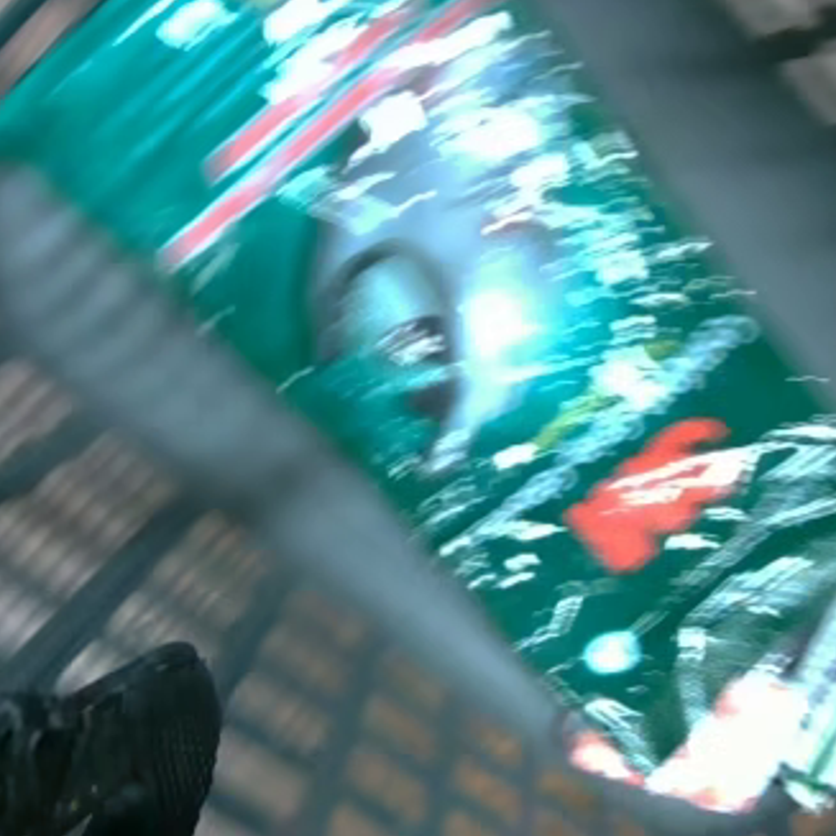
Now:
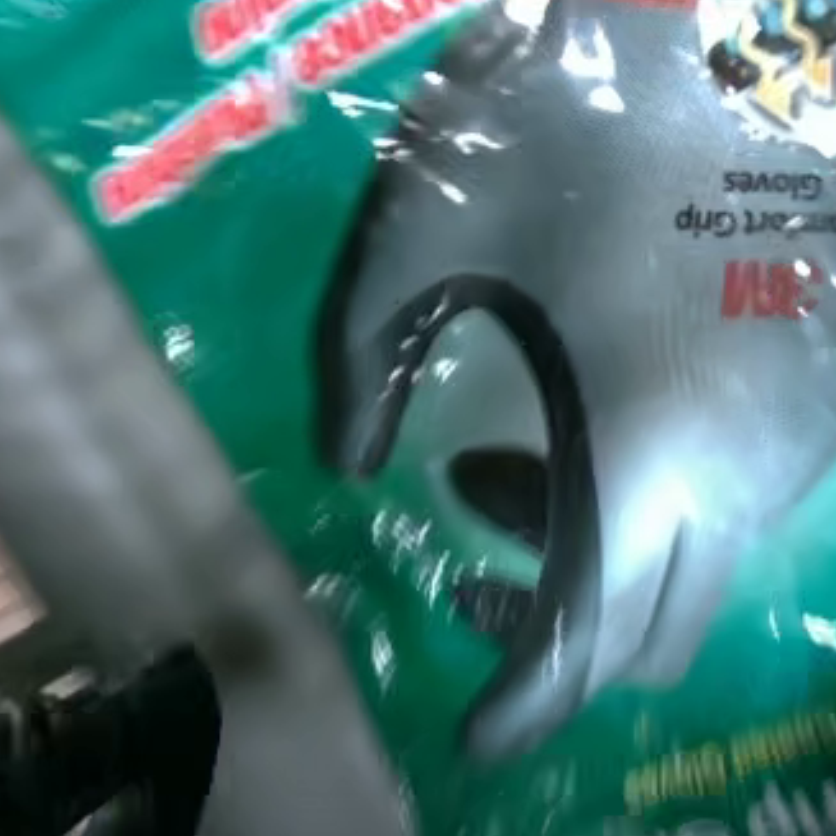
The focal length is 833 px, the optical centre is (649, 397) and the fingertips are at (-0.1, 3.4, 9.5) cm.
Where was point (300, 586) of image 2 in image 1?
[314, 436]
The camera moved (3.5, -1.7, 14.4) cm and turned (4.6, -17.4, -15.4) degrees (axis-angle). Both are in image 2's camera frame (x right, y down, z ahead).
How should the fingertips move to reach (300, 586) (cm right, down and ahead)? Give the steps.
Same point in image 1: (314, 436)
Lens distortion: small
Corrected for the turn = (314, 436) rotated by (-4.6, 17.4, 15.4) degrees = (573, 446)
Shift in x = 573 − 300 = 273 px
Pixels from centre = 573 − 649 = -76 px
Depth = (focal length × move right − pixels from centre × move ahead) / shift = (833 × 3.5 − (-76) × 14.4) / 273 = (2915.5 − (-1094.4)) / 273 = 4009.9 / 273 = 14.7 cm
Right of the camera = (x − centre x) × depth / focal length = (300 − 649) × 14.7 / 833 = -6.2 cm
Down from the camera = (y − centre y) × depth / focal length = (586 − 397) × 14.7 / 833 = 3.3 cm
Offset = (right, down, depth) − fingertips = (-6.2, 3.3, 14.7) − (-0.1, 3.4, 9.5) = (-6.1, -0.1, 5.2) cm
Between the fingers? no
